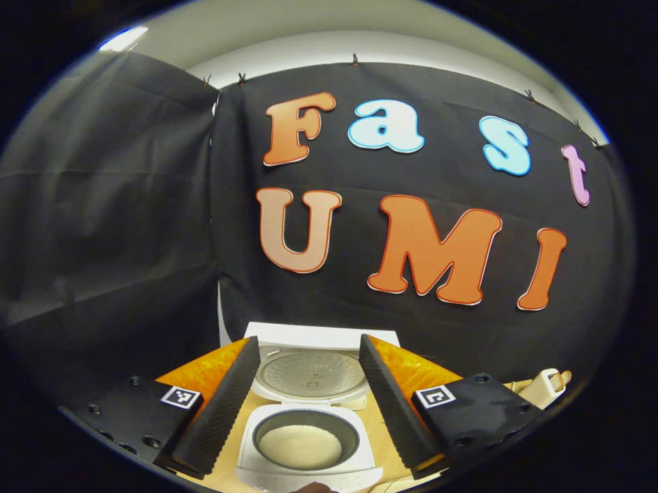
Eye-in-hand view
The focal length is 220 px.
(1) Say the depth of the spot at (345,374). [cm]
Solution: 30.6 cm.
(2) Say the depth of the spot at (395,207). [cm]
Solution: 58.7 cm.
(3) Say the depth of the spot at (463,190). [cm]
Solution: 51.3 cm.
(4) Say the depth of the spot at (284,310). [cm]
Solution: 81.9 cm.
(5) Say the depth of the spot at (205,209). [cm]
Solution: 84.7 cm.
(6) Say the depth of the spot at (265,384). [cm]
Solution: 31.3 cm.
